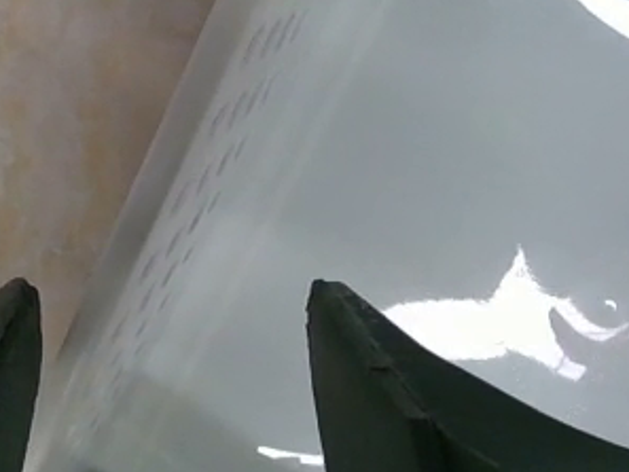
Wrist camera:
| the spot at column 386, row 238 camera range | 9.8 inches |
| the spot at column 250, row 437 z-depth | 10.3 inches |
| real distance the spot at column 250, row 437 to the spot at column 113, row 66 | 5.3 inches |
| the spot at column 509, row 219 depth | 9.6 inches |
| the spot at column 331, row 47 z-depth | 9.3 inches |
| the spot at column 509, row 219 to the spot at column 331, row 47 dist | 2.7 inches |
| Distance (the spot at column 433, row 223, the spot at column 244, row 439) | 3.5 inches |
| distance camera to the spot at column 113, row 66 | 11.2 inches |
